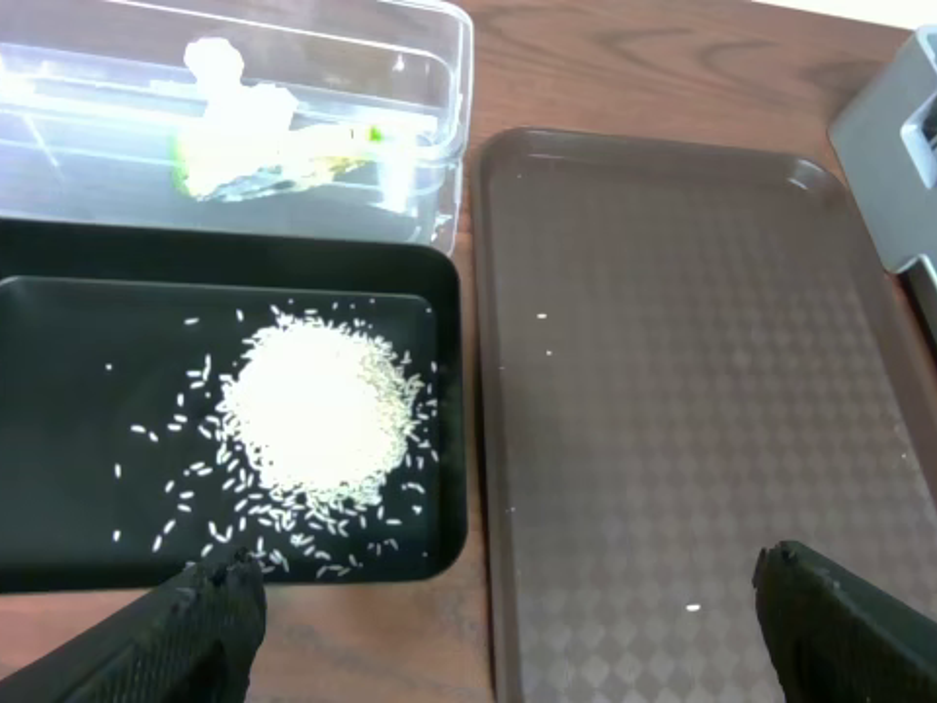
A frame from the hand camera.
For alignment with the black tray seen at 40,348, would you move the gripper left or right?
left
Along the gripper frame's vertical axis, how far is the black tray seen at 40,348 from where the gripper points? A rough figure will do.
down by 7 cm
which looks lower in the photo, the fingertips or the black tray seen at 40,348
the fingertips
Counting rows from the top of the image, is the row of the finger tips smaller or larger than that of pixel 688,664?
smaller
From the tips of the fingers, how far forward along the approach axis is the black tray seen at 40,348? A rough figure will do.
roughly 23 cm
